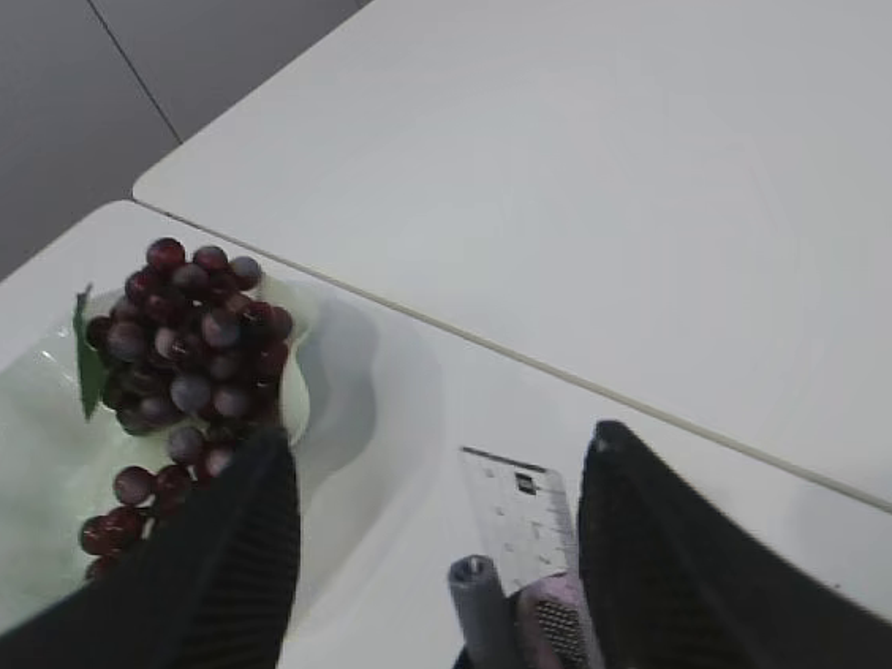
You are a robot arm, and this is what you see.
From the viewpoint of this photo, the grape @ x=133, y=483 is 377 mm away.
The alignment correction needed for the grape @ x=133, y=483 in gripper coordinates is 142 mm left and 170 mm down.
